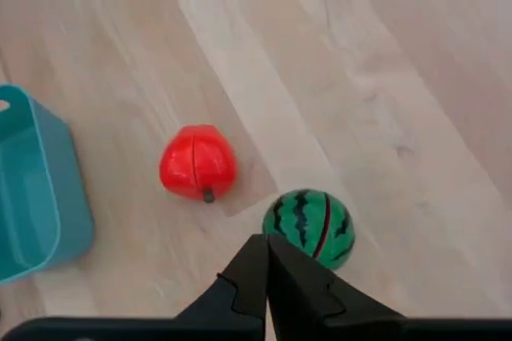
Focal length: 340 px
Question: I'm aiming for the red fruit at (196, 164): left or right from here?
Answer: Left.

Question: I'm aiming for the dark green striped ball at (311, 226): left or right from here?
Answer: Right.

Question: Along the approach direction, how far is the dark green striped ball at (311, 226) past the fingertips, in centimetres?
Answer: 9 cm.

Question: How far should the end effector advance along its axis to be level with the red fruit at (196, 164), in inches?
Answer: 5 in.

